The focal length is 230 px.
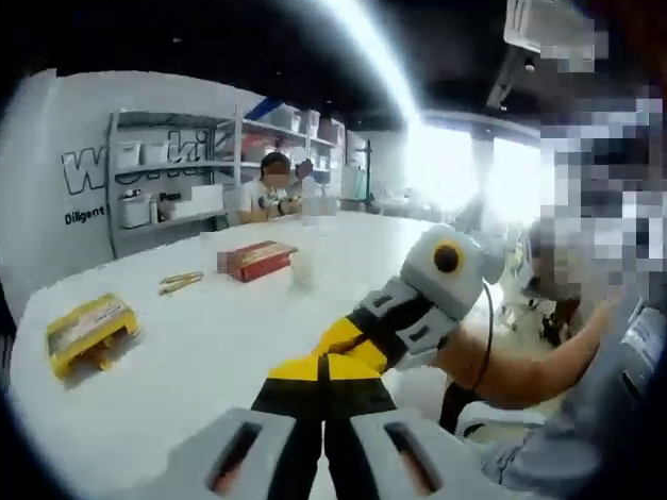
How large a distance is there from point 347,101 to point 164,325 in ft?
15.494

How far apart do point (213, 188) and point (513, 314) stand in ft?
11.358

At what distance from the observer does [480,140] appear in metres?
3.735

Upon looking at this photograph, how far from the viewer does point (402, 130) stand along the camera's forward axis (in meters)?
4.602

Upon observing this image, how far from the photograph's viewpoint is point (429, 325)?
6.78 inches

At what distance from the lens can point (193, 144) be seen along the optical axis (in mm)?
2232

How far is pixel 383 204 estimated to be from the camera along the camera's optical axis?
3.514 meters

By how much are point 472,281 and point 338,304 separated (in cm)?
38.9

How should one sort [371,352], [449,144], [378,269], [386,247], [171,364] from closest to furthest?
[371,352] < [171,364] < [378,269] < [386,247] < [449,144]

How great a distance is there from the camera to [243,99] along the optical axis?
8.843ft

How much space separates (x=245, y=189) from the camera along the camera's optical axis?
4.853 feet

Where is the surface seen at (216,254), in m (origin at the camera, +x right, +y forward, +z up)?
(-0.464, 0.807, -0.018)

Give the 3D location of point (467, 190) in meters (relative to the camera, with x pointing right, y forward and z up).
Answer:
(2.899, 4.122, 1.281)

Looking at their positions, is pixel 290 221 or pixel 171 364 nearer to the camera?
pixel 171 364

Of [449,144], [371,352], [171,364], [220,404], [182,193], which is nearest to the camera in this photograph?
[371,352]

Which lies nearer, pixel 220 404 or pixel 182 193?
pixel 220 404

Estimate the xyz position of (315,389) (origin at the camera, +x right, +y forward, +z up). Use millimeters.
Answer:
(-7, 76, -55)

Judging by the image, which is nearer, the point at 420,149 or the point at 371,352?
the point at 371,352

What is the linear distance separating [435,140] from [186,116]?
467.4cm

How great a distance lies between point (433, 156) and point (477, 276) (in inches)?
199.96

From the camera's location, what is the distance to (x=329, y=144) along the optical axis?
4.117 metres

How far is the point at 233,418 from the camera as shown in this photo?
5.0cm

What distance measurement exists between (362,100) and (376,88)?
577mm
